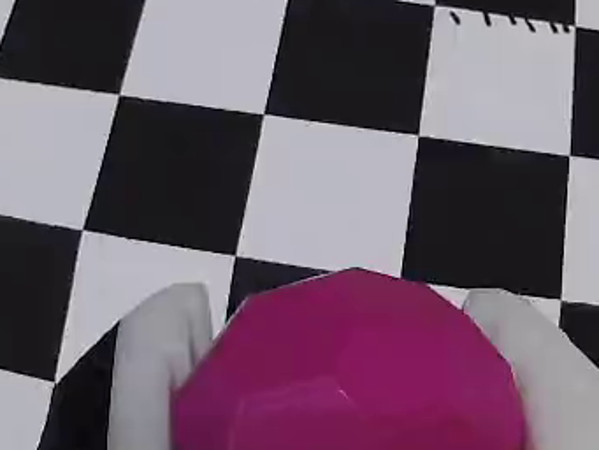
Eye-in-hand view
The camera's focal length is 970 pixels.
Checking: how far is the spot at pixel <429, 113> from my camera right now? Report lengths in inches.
4.9in
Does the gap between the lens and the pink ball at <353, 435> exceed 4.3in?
No
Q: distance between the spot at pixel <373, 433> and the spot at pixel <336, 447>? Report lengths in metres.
0.003m
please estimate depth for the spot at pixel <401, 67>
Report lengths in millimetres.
126mm
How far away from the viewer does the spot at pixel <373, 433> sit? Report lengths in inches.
3.2in
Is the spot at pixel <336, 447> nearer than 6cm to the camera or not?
No
